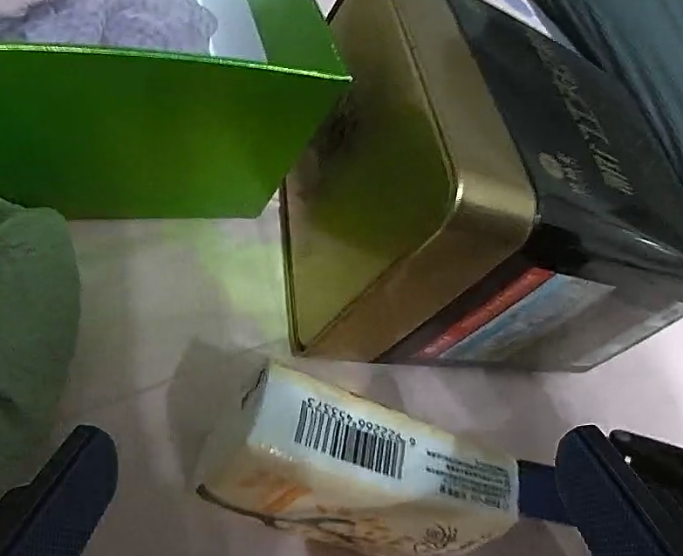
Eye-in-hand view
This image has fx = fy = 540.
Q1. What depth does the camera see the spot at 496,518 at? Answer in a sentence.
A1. The spot at 496,518 has a depth from the camera of 12 cm.

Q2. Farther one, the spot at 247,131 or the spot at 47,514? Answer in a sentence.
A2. When the spot at 247,131 and the spot at 47,514 are compared by camera distance, the farther is the spot at 247,131.

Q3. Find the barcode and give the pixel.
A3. 350,439

